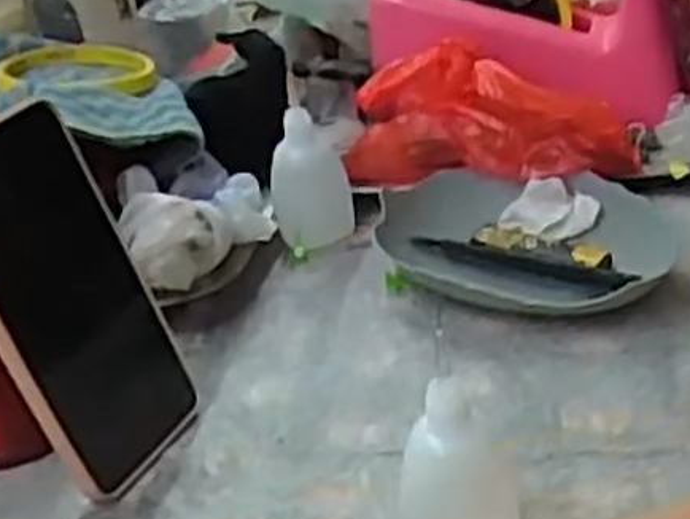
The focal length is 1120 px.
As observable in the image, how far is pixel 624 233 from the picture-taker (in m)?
0.584

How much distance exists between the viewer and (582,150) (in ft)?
2.020

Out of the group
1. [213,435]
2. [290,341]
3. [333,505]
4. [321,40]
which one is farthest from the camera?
[321,40]

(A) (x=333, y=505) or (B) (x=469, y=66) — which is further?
(B) (x=469, y=66)

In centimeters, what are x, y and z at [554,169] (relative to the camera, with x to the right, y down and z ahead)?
(11.6, -5.0, 61.2)

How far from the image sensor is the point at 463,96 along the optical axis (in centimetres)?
63.0

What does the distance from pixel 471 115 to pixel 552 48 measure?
9.4cm

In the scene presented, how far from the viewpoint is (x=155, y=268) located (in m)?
0.579

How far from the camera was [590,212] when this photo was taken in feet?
1.960

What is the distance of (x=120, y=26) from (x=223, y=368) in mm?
329

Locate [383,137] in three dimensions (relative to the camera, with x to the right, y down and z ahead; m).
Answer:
(0.023, -0.073, 0.667)

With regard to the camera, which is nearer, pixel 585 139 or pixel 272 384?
pixel 272 384

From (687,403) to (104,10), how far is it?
494 mm

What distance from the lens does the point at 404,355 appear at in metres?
0.548

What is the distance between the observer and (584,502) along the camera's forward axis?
0.439 m

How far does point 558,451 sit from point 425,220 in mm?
193

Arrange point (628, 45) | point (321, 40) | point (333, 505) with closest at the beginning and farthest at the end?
point (333, 505), point (628, 45), point (321, 40)

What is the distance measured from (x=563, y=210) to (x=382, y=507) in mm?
226

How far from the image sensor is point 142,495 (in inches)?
19.38

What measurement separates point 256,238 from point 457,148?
12.8 cm

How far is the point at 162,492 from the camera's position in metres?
0.491

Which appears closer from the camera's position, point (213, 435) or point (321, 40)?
point (213, 435)

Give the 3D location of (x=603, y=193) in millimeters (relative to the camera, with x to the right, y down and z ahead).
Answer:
(141, -36, 600)
